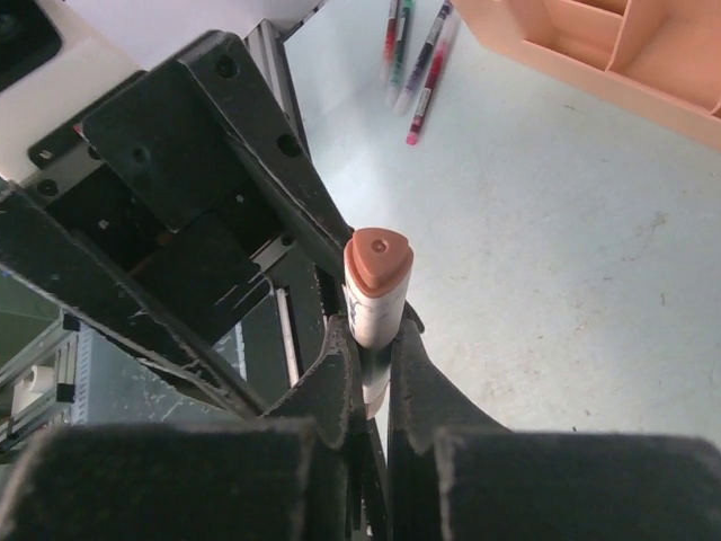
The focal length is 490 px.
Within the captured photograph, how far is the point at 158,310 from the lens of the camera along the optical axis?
163mm

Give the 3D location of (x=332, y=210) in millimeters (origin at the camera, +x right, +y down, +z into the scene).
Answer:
(-10, -21, 173)

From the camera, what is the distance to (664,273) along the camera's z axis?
12.24 inches

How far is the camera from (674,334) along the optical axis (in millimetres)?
298

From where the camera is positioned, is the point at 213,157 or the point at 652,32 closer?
the point at 213,157

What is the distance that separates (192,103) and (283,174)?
0.041 m

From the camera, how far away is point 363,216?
498 millimetres

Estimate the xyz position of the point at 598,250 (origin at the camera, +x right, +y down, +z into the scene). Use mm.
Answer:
(172, -14, 341)

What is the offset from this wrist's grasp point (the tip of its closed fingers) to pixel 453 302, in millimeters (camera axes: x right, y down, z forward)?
(72, 10, 255)

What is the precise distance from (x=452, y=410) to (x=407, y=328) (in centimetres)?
4.8

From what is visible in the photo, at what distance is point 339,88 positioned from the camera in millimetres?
585

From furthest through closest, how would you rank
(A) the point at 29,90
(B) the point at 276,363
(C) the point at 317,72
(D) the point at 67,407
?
1. (D) the point at 67,407
2. (C) the point at 317,72
3. (B) the point at 276,363
4. (A) the point at 29,90

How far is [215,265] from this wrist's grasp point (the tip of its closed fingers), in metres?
0.085

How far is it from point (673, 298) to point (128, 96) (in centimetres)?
32.2

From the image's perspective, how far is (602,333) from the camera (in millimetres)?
324

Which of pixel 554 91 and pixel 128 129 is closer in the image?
pixel 128 129

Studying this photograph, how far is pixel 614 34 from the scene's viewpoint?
33.6cm

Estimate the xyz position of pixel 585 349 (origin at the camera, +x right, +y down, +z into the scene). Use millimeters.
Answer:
(156, 55, 329)

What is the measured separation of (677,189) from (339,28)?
46.4cm

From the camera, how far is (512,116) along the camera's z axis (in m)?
0.419

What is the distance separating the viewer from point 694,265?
301mm

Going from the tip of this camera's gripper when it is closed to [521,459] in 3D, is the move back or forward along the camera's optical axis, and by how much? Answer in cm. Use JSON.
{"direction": "back", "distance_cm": 11.8}

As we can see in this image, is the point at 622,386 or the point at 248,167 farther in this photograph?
the point at 622,386

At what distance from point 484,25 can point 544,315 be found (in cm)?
25.3

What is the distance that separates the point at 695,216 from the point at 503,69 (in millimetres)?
220

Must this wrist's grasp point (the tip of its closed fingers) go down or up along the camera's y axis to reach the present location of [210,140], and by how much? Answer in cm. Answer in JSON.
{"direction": "up", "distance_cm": 6.5}

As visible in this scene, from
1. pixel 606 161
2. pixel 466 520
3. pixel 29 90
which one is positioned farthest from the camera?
pixel 606 161
